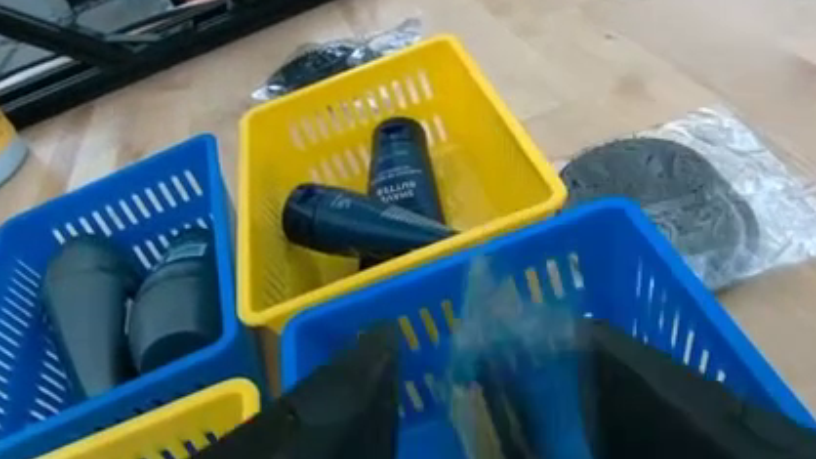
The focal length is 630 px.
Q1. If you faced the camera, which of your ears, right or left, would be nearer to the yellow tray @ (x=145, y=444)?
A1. Right

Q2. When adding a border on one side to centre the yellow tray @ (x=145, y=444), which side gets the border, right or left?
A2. Left

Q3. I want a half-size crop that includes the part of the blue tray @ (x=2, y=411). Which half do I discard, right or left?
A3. Right

